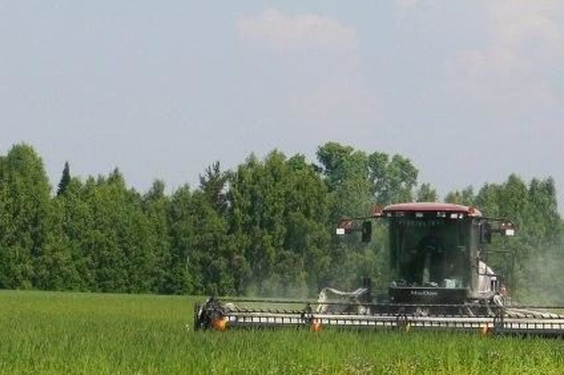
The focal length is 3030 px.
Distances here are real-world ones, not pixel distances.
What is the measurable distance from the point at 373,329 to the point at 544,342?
2.80 m

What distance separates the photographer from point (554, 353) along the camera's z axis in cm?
4534

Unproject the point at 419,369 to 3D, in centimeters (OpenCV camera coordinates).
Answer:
(187, 246, 4117)

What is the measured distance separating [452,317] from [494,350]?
3807 millimetres

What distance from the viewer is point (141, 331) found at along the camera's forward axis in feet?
143

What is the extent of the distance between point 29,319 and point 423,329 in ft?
37.5

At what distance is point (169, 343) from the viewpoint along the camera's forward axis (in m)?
38.4

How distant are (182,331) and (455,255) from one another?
1048 cm

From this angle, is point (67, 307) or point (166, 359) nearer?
point (166, 359)

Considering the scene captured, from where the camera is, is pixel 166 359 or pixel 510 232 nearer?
pixel 166 359

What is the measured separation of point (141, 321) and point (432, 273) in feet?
19.1

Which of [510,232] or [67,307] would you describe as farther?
[67,307]

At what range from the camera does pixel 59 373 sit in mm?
30867

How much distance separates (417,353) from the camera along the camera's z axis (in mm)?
41450

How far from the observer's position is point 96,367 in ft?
105

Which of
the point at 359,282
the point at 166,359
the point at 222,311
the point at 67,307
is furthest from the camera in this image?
the point at 67,307

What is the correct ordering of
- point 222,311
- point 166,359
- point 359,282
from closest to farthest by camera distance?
point 166,359, point 222,311, point 359,282

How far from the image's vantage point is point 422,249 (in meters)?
54.1

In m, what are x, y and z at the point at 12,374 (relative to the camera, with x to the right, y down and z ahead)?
(-2.64, 1.83, 29.66)

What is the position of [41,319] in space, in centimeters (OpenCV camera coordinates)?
(-443, 244, 5586)

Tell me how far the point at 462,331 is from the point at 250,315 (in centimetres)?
368

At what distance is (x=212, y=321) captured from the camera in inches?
1873

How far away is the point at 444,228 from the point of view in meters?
54.0
